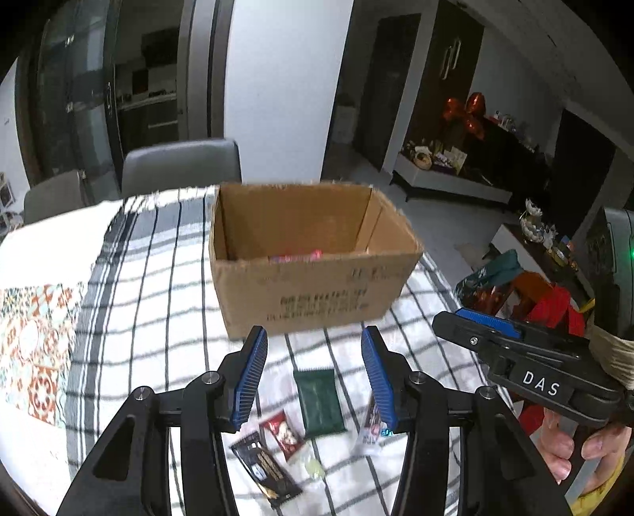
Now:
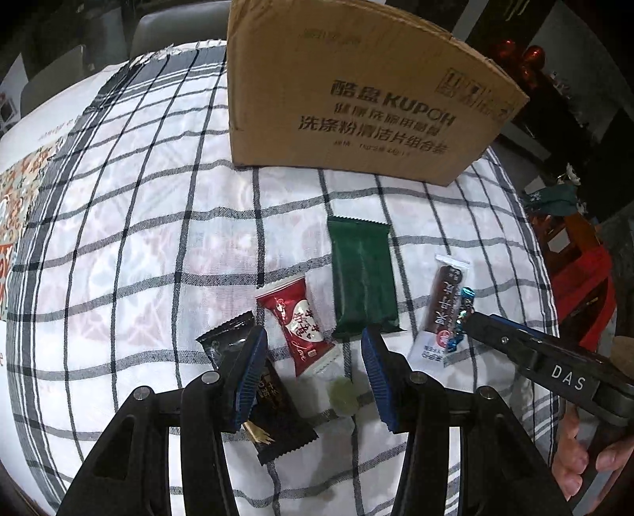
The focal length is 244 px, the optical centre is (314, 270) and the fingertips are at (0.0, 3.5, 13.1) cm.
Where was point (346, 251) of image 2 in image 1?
[306, 391]
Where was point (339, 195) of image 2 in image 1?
[300, 352]
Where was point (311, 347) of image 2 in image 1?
[291, 446]
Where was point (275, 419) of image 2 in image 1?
[278, 484]
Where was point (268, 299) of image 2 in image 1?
[265, 424]
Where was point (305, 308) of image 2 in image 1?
[285, 426]
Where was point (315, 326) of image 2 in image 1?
[292, 435]
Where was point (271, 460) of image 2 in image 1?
[278, 506]
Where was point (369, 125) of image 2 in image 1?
[309, 310]
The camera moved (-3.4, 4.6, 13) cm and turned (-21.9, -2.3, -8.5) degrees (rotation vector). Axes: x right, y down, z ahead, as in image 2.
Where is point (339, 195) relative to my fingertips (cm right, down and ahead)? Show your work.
In image 1: (300, 352)
Lens distortion: too large to triangulate
Depth by eye ≈ 20.4 cm
Right of the camera ≈ 2.2 cm
Down from the camera ≈ -6.5 cm
From the fingertips = (right, down, depth) − fingertips = (2.2, -6.5, 20.4) − (0.0, 3.5, 13.1) = (2.2, -10.0, 7.3) cm
If I closed now, would that point be between the fingertips? no
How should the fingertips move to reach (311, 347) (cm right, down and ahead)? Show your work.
In image 1: (291, 446)
Lens distortion: too large to triangulate
Depth by eye ≈ 14.1 cm
Right of the camera ≈ -0.1 cm
Down from the camera ≈ 4.6 cm
From the fingertips = (right, down, depth) − fingertips = (-0.1, 4.6, 14.1) − (0.0, 3.5, 13.1) = (-0.1, 1.1, 1.0) cm
If I closed now, would that point be between the fingertips? maybe
